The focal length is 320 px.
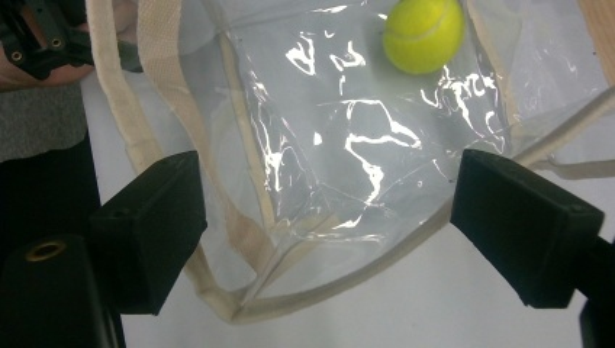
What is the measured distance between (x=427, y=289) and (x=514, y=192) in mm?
232

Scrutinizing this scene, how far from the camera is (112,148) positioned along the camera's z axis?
29.9cm

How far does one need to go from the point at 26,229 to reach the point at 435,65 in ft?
1.54

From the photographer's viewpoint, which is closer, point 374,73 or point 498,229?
point 498,229

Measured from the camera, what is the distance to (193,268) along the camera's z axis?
115 mm

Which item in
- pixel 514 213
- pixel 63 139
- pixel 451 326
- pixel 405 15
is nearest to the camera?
pixel 514 213

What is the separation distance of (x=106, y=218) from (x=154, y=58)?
11.6cm

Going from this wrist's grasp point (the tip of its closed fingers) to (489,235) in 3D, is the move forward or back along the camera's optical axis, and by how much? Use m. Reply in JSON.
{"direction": "back", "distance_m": 0.026}

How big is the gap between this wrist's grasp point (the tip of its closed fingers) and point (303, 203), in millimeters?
179

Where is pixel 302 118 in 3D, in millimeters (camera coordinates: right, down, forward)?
(-4, -53, 302)

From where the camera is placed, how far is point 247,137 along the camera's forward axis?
29.4 centimetres

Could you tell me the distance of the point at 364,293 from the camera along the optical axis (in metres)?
0.28

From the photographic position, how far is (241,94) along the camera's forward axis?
299mm

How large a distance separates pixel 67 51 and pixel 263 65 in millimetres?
163

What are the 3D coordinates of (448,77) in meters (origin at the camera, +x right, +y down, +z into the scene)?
(0.137, -0.093, 0.303)

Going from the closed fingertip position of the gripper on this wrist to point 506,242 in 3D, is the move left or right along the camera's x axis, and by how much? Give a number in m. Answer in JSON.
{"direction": "right", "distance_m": 0.042}

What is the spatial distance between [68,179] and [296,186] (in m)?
0.29

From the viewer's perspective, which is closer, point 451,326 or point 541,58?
point 451,326

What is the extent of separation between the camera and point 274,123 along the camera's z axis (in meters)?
0.30

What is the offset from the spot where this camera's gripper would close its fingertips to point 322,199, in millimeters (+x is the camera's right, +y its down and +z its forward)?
(6, 17, 178)

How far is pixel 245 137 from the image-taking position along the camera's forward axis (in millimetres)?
294

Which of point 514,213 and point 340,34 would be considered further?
point 340,34

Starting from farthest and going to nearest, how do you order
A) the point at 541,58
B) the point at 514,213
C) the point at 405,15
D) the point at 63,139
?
the point at 63,139 → the point at 541,58 → the point at 405,15 → the point at 514,213

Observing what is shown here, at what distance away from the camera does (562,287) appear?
0.232 feet

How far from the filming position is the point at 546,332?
0.28m

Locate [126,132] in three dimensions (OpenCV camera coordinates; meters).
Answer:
(-0.062, -0.014, 0.108)

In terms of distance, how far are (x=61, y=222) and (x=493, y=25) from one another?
1.672ft
